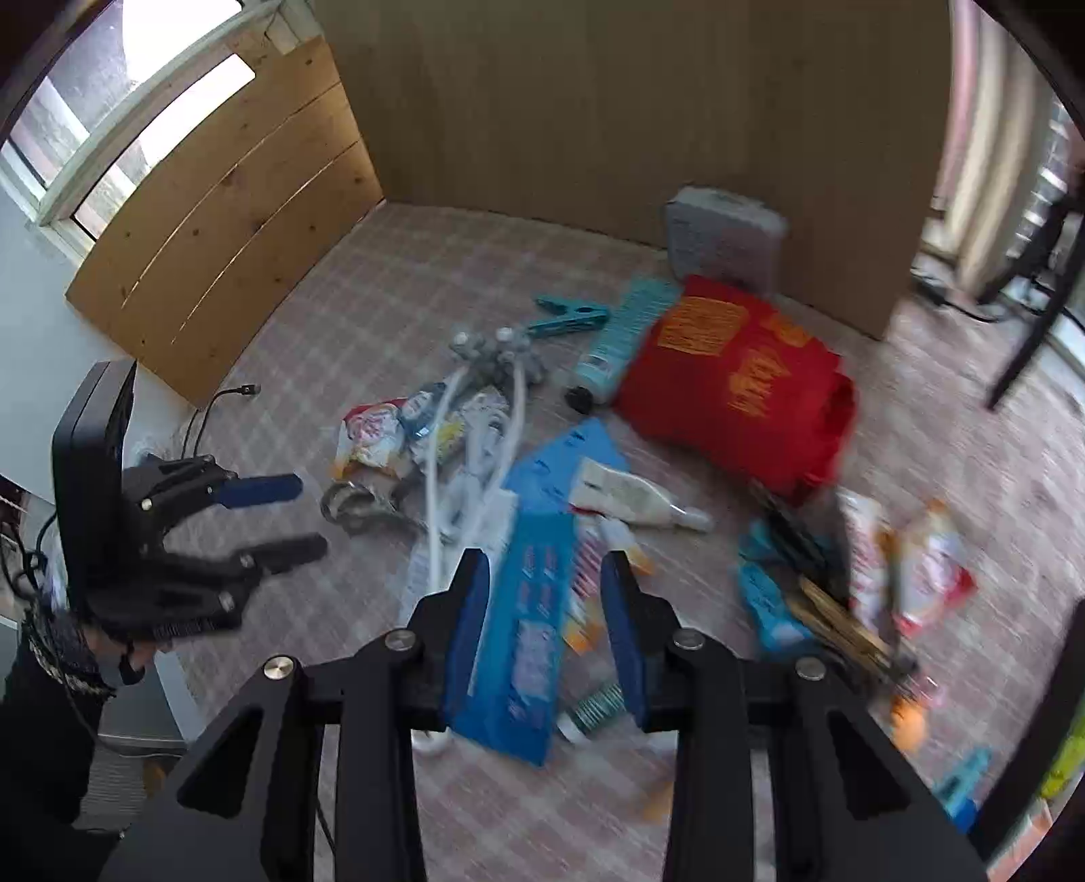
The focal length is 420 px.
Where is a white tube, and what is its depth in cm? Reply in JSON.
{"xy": [631, 503], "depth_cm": 19.3}
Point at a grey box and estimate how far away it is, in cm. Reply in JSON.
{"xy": [726, 231], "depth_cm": 18.5}
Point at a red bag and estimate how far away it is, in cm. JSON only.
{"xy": [740, 380], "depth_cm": 16.3}
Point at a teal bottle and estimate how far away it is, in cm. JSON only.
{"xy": [611, 347], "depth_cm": 22.3}
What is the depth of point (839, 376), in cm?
16.7
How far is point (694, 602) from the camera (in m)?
0.175
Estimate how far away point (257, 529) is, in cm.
27.8
